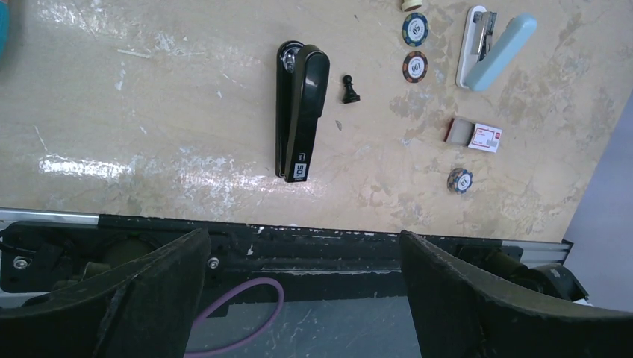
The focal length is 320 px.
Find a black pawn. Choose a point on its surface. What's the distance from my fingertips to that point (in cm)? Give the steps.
Where the fingertips would meet: at (304, 234), depth ≈ 14.8 cm
Black pawn: at (350, 89), depth ≈ 38.0 cm
Ahead = object depth - fingertip depth = 38.0 - 14.8 = 23.2 cm
Right of the fingertips ≈ 4.2 cm
Down from the fingertips ≈ -13.3 cm
Straight-line distance = √(ahead² + right² + down²) = √(23.2² + 4.2² + (-13.3)²) = 27.1 cm
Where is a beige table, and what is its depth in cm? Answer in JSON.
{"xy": [149, 112], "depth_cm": 31.0}
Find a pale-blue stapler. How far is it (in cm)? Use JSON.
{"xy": [498, 51], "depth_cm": 39.5}
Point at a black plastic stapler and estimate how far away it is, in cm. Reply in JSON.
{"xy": [301, 112], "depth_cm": 31.5}
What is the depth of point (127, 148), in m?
0.311
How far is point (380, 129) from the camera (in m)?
0.430
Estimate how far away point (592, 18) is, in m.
0.543
